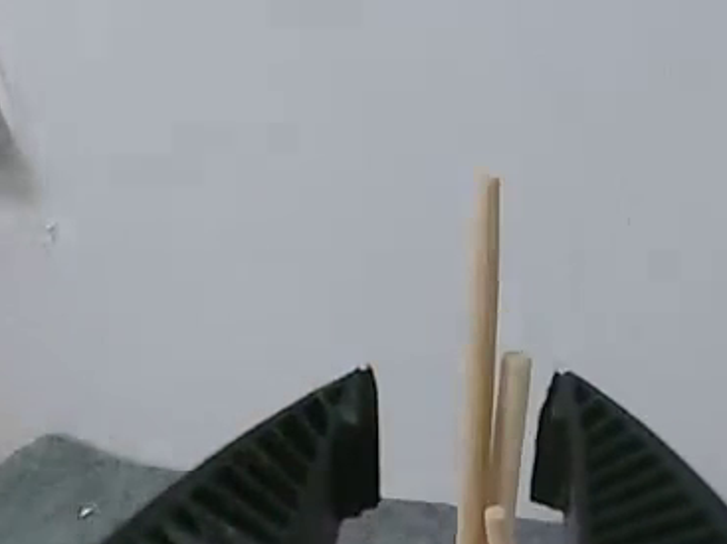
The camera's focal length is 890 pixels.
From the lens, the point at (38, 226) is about 61.0 cm away.
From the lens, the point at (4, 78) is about 55.1 cm away.
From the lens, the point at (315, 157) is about 46.7 cm away.
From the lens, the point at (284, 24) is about 43.4 cm away.
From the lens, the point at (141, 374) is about 64.2 cm away.
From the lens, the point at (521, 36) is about 37.4 cm away.
